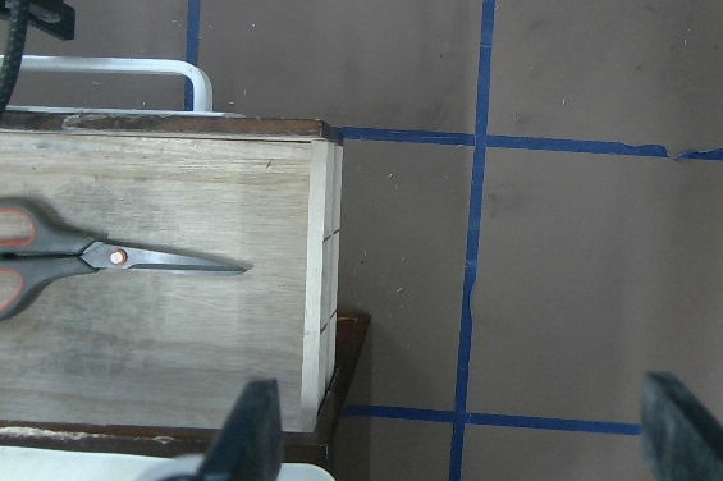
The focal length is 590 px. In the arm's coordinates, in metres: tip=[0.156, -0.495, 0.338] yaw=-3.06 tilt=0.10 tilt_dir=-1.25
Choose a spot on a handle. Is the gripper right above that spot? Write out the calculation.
Handle: at (27, 275)
Going straight down, the gripper lands at: (440, 240)
Gap right in the image ~ -0.264 m
Gap up in the image ~ -0.002 m
Image right, in the arm's axes = (cos(yaw), sin(yaw)) = (cos(-3.06), sin(-3.06)) = (-0.997, -0.082)
Image up, in the arm's axes = (-sin(yaw), cos(yaw)) = (0.082, -0.997)
Move = gap right * image right + gap up * image up = -0.264 * (-0.997, -0.082) + (-0.002) * (0.082, -0.997) = (0.263, 0.024) m
New position = tip + move = (0.156, -0.495) + (0.263, 0.024) = (0.419, -0.471) m
Length of the move = sqrt(0.263**2 + 0.024**2) = 0.264 m
Lined up (within 0.02 m)? 0.264 >= 0.02, so no
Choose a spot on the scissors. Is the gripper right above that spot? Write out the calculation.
Scissors: at (46, 253)
Going straight down, the gripper lands at: (440, 240)
Gap right in the image ~ -0.252 m
Gap up in the image ~ 0.011 m, after correcting for the viewing angle (in raw pixels, the point is below the landing spot)
Image right, in the arm's axes = (cos(yaw), sin(yaw)) = (cos(-3.06), sin(-3.06)) = (-0.997, -0.082)
Image up, in the arm's axes = (-sin(yaw), cos(yaw)) = (0.082, -0.997)
Move = gap right * image right + gap up * image up = -0.252 * (-0.997, -0.082) + 0.011 * (0.082, -0.997) = (0.252, 0.010) m
New position = tip + move = (0.156, -0.495) + (0.252, 0.010) = (0.408, -0.485) m
Length of the move = sqrt(0.252**2 + 0.010**2) = 0.252 m
Lined up (within 0.02 m)? 0.252 >= 0.02, so no
